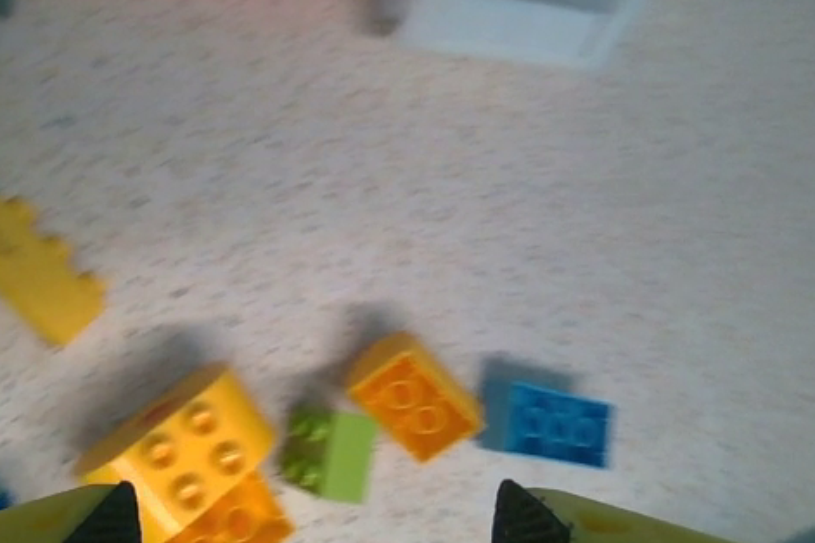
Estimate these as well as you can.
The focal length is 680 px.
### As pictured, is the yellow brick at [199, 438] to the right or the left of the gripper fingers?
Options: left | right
left

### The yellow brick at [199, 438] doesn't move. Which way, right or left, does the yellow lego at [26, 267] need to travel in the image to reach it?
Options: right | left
right

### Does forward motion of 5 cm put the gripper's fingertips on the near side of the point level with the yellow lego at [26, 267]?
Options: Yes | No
Yes

